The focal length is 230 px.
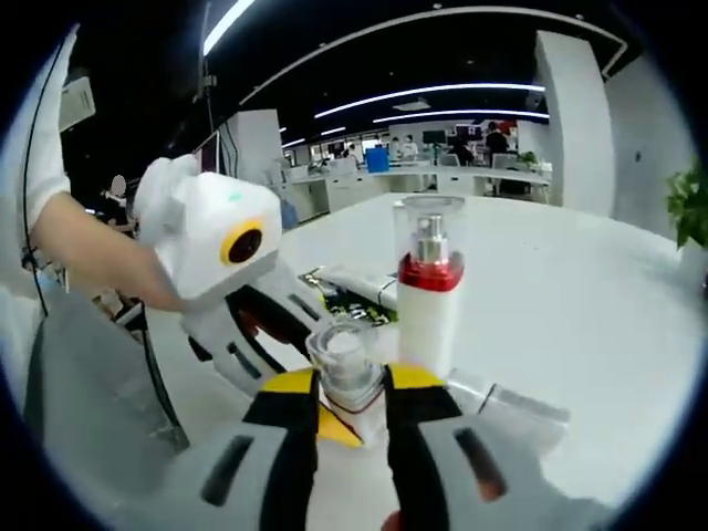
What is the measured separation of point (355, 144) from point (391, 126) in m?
1.000

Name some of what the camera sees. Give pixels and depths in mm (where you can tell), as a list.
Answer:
- pump bottle (426, 293): 129 mm
- table (575, 298)

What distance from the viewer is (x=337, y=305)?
1.072 feet

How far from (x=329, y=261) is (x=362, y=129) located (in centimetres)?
575.9

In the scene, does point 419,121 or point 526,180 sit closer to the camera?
point 526,180

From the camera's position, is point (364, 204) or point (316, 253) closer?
point (316, 253)

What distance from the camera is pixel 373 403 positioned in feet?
0.347

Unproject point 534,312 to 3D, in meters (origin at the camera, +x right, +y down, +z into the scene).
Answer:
(0.242, 0.064, 0.233)

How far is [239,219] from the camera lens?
3.78 inches

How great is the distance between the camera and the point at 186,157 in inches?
3.78

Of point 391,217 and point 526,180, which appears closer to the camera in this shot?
point 391,217

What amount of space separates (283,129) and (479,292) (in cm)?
620.2

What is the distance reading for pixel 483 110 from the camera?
3.834 meters

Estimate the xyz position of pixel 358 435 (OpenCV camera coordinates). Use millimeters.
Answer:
(4, 104, 113)

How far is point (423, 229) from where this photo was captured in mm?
125

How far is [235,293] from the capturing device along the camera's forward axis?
140 mm

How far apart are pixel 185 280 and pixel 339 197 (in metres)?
3.018

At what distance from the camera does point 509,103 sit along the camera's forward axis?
343.3 cm
